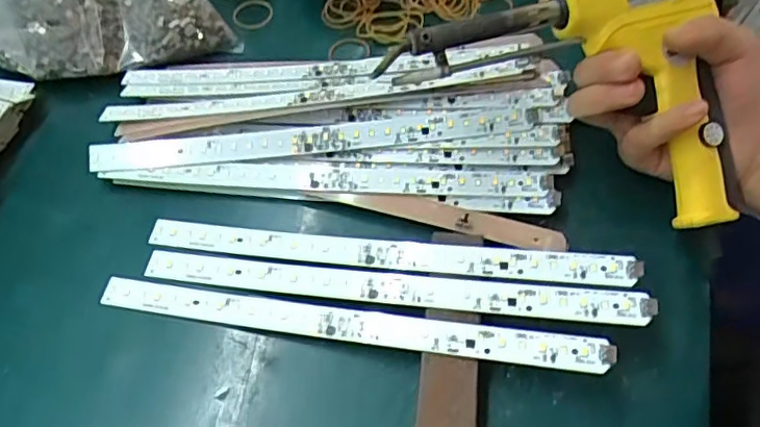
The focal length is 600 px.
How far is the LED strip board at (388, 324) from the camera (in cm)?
33.0
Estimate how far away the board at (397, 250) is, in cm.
35.0
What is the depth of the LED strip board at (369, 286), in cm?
33.8
